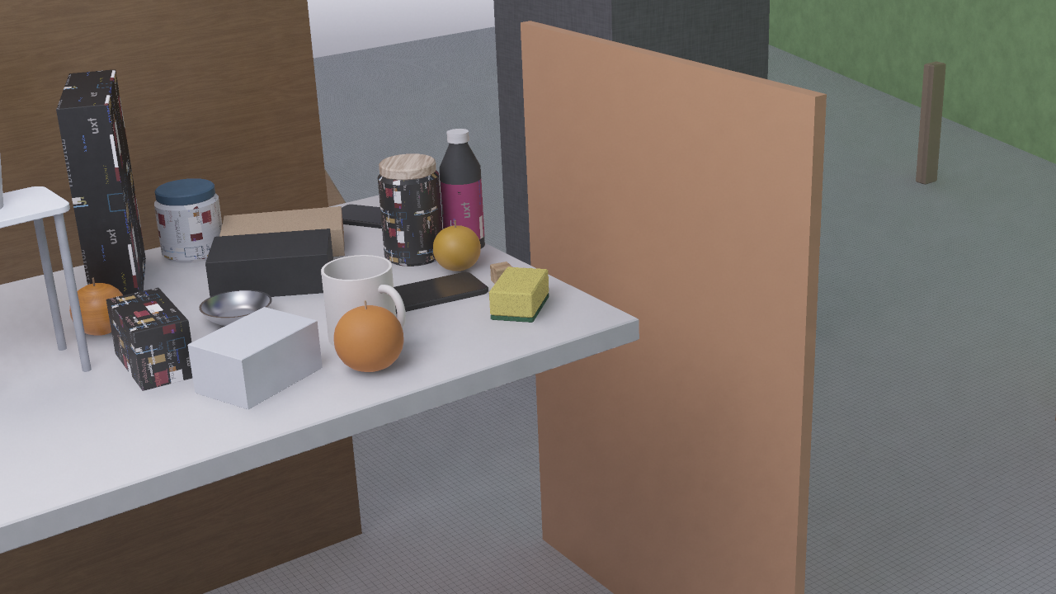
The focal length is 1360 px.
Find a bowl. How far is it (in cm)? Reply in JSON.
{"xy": [233, 305], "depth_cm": 174.0}
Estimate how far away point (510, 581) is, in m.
2.487
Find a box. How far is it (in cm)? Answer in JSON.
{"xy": [150, 337], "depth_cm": 152.0}
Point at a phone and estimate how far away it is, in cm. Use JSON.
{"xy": [440, 290], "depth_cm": 175.6}
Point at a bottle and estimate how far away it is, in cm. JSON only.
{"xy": [461, 185], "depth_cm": 186.7}
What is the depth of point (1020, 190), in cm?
439.7
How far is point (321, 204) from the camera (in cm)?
238.8
